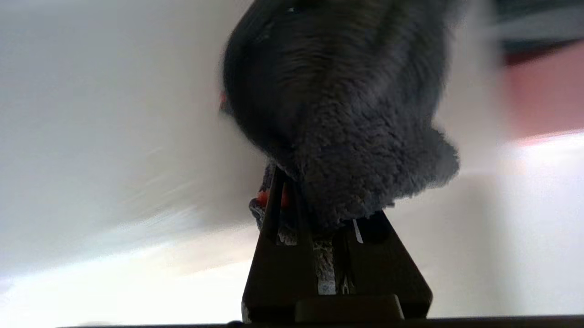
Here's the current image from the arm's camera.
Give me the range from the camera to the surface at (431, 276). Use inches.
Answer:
around 8.2 inches
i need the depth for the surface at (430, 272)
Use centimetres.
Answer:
around 20.9 centimetres
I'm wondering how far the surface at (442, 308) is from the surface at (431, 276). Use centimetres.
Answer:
around 2.4 centimetres
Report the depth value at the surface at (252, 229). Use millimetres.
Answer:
around 215 millimetres
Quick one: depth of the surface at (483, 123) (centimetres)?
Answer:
around 20.4 centimetres
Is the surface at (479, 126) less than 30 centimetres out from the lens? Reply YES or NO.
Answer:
YES
